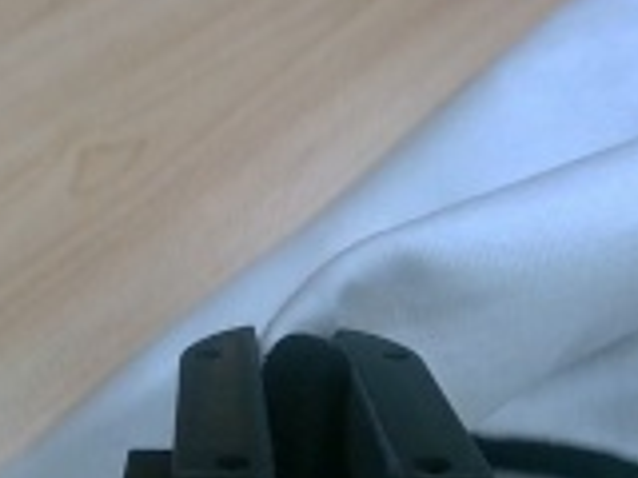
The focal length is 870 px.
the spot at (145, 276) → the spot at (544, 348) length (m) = 0.08
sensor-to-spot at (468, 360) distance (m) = 0.12
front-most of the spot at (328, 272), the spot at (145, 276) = spot at (328, 272)
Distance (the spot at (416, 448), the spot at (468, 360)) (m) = 0.05
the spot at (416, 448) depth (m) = 0.08
